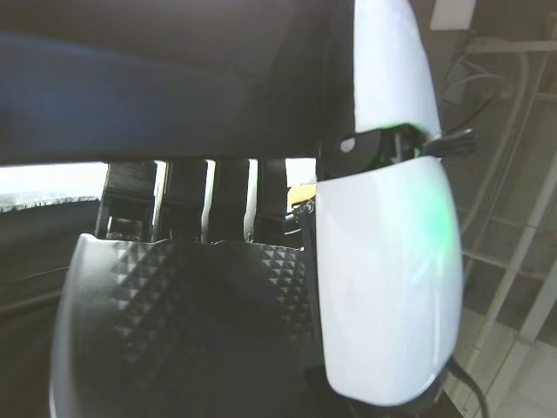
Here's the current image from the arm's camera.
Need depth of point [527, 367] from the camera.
Roughly 224.3 centimeters from the viewpoint.
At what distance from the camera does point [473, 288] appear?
Close to 225.6 centimeters.
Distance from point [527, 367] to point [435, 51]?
Looks like 249.4 centimeters.
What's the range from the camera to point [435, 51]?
Close to 184.3 centimeters.
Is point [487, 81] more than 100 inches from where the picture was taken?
No.
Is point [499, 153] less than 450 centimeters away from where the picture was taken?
Yes.
